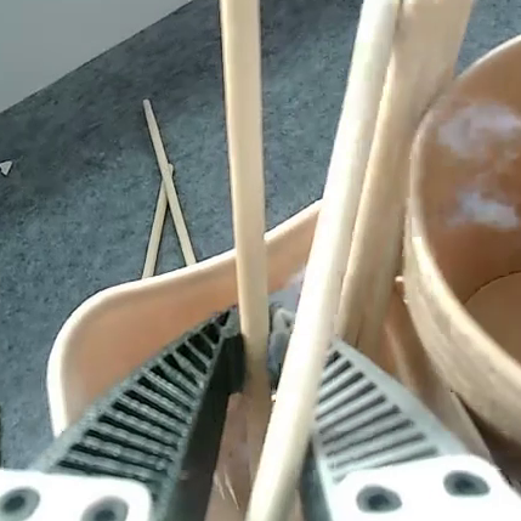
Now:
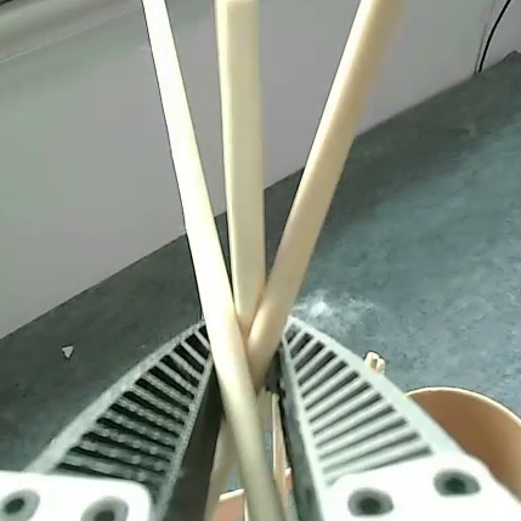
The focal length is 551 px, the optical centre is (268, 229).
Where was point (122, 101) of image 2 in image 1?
out of view
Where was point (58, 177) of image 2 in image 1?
out of view
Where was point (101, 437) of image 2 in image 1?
on the gripper
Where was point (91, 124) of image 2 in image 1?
out of view
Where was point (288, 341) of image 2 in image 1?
moved
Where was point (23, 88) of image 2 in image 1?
out of view
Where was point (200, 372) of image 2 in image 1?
on the gripper
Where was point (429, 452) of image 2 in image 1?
on the gripper
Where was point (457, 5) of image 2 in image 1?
out of view
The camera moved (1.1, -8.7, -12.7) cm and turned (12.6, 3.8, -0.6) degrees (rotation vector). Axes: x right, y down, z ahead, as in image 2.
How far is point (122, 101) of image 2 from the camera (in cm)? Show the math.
In image 1: out of view, so can't triangulate
Depth by eye: about 48.4 cm
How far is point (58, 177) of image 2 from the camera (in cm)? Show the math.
In image 1: out of view, so can't triangulate
Depth by eye: about 49.6 cm
